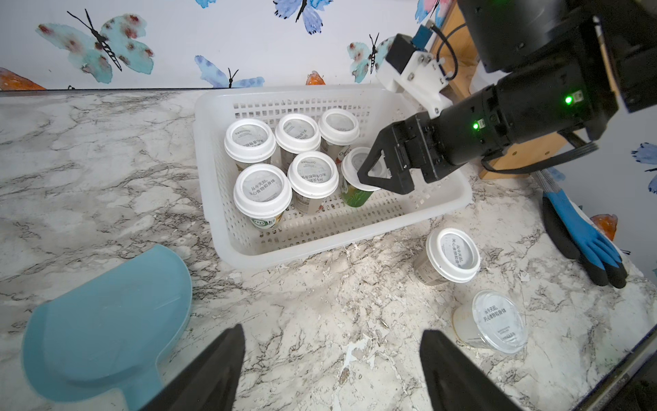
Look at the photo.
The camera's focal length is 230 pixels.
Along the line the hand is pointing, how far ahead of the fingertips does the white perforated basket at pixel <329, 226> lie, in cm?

26.3cm.

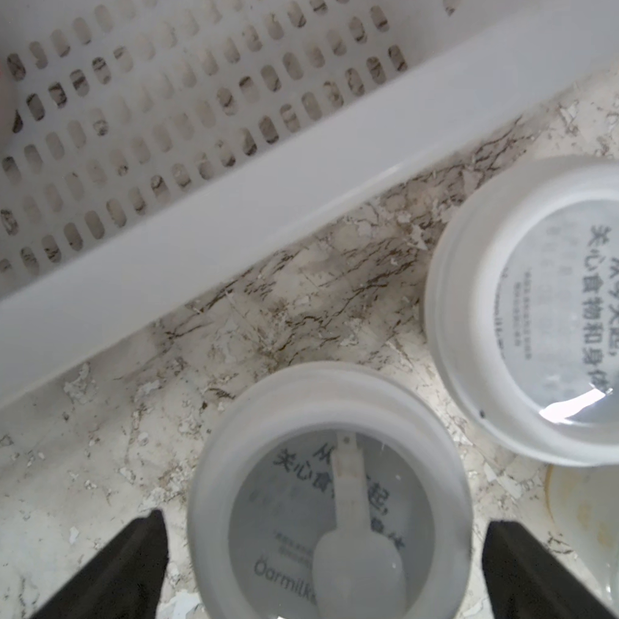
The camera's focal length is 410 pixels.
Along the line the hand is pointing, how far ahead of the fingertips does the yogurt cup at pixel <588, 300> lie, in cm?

2.0cm.

